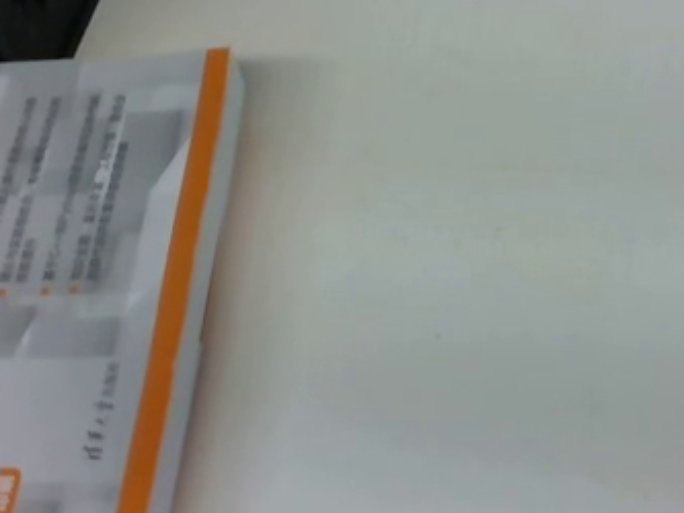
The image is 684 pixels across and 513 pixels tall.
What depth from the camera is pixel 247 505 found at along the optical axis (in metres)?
0.345

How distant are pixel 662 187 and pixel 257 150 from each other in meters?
0.134

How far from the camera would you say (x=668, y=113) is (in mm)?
394

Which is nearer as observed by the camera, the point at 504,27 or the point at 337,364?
the point at 337,364

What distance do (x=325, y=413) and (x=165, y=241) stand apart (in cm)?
7.0

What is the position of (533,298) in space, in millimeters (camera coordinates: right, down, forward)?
(56, 12, 364)

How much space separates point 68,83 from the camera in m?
0.414

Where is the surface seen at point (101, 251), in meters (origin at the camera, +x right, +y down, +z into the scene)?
(-0.071, -0.001, 0.374)

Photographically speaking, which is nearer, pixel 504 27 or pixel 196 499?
pixel 196 499

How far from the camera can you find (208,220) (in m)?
0.378

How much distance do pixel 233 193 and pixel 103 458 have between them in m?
0.110

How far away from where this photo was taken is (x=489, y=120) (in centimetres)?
40.7

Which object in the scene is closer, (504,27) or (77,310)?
(77,310)

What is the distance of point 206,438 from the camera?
360 millimetres

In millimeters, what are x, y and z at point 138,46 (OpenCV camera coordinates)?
(-73, -76, 459)

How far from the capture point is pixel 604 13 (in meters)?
0.425

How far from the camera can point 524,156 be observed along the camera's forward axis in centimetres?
39.5

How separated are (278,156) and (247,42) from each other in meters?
0.057

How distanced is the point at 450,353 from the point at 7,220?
5.57 inches

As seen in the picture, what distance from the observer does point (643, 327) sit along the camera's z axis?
0.351 meters

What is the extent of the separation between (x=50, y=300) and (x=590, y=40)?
0.642 ft
